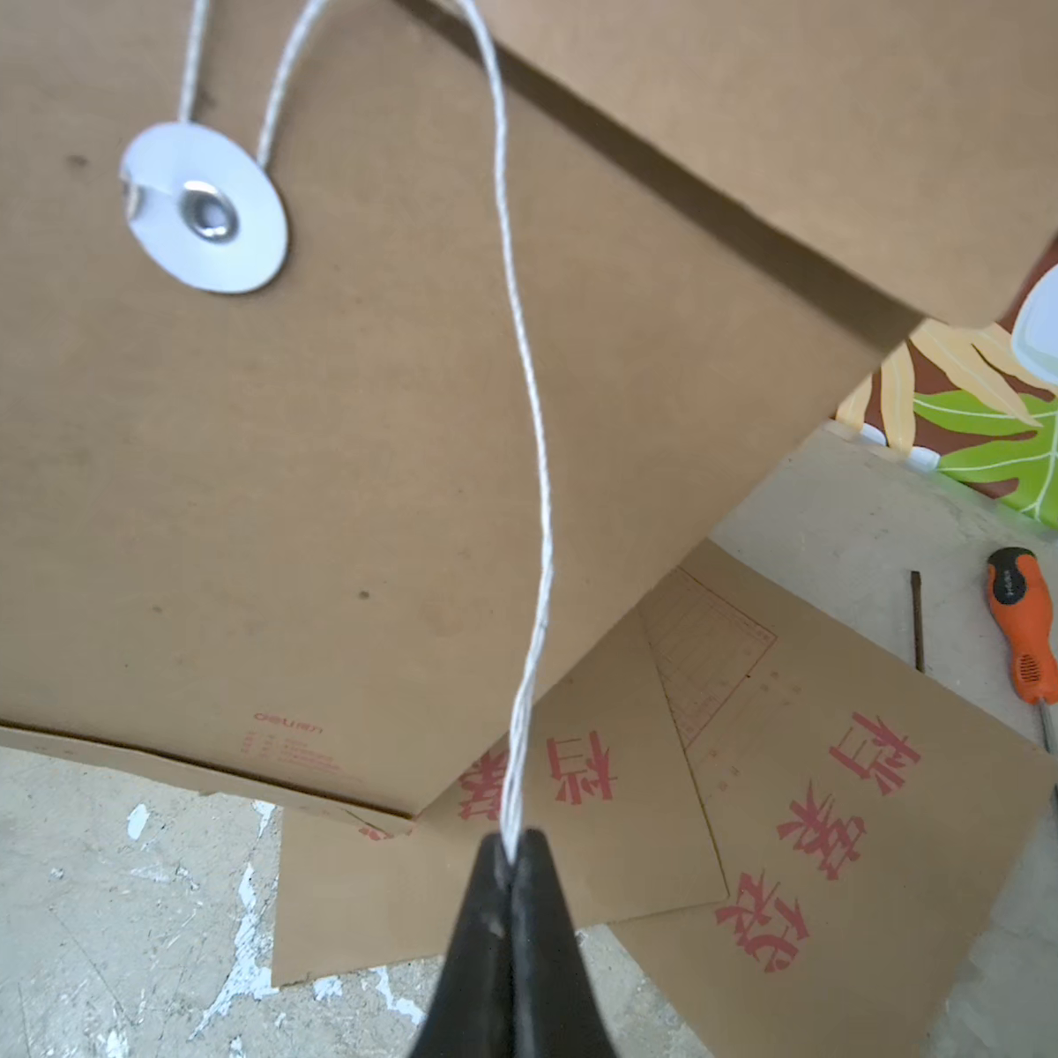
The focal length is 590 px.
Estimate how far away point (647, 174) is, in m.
0.082
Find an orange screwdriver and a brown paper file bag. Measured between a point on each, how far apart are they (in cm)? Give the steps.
Orange screwdriver: at (1018, 597), depth: about 41.0 cm
Brown paper file bag: at (872, 791), depth: about 33.8 cm
Difference in the image plane: about 17.4 cm
Depth difference = 41.0 - 33.8 = 7.2 cm
Distance = sqrt(difference in the image plane^2 + depth difference^2) = sqrt(17.4^2 + 7.2^2) = 18.8 cm
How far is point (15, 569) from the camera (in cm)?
14.1
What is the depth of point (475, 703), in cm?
16.8
